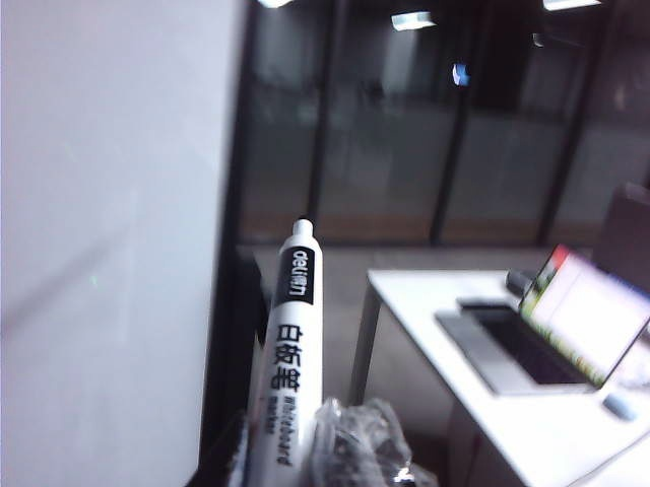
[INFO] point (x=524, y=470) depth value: 75.0 cm.
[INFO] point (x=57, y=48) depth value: 27.7 cm.
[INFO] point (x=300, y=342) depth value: 10.7 cm.
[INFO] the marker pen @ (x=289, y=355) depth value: 10.3 cm.
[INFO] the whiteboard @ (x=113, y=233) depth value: 32.9 cm.
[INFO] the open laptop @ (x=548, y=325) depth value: 114.6 cm.
